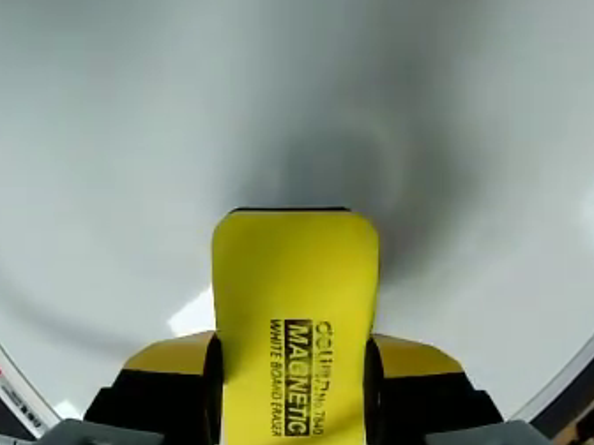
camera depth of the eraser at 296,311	11.0 cm
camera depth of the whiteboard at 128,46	14.2 cm
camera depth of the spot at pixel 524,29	14.2 cm
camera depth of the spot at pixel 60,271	15.7 cm
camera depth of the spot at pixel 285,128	14.8 cm
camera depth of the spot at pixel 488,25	14.2 cm
